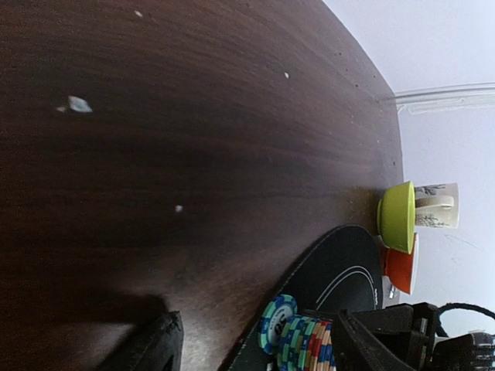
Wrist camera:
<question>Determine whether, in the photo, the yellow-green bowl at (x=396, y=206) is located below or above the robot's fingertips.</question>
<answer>Above.</answer>
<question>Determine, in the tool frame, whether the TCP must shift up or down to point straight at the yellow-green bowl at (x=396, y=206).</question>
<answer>Down.</answer>
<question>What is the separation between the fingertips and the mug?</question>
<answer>423 mm.</answer>
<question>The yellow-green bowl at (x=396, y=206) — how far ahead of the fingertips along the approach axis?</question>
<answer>227 mm.</answer>
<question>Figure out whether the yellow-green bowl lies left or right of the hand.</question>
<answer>Right.</answer>
